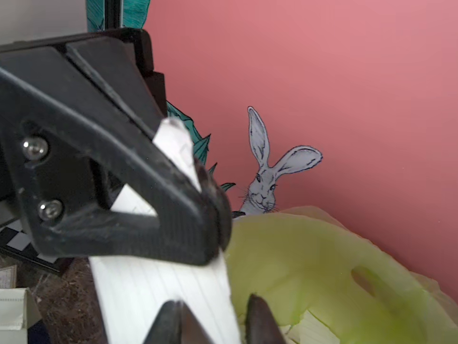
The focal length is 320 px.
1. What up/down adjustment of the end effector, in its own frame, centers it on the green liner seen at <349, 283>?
231 millimeters down
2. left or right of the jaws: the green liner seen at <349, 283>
Right
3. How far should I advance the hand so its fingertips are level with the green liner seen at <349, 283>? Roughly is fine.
202 millimeters
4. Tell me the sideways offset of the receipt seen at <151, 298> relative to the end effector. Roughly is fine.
19 millimeters left
